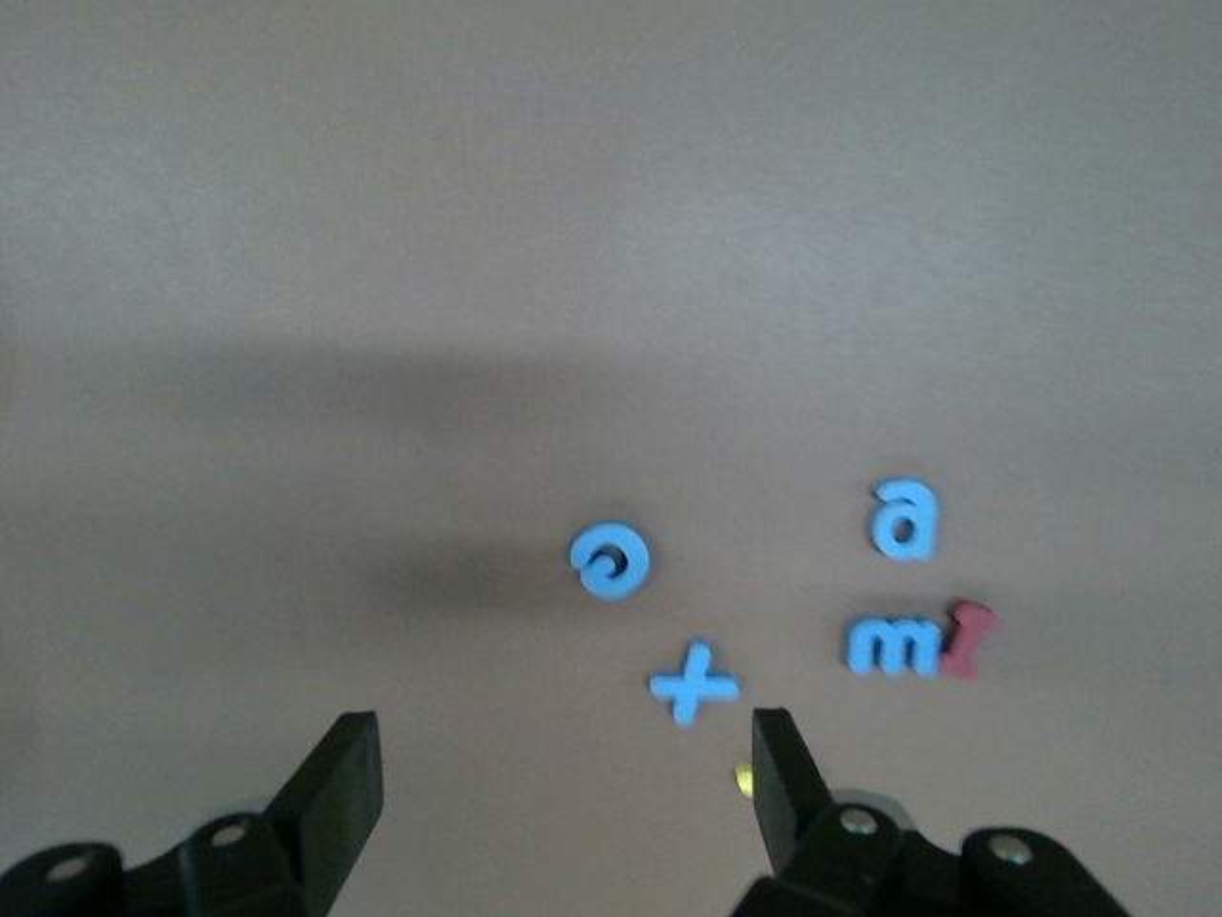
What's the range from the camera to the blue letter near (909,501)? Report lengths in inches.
approx. 11.9 inches
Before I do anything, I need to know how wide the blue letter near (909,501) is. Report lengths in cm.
approx. 2.5 centimeters
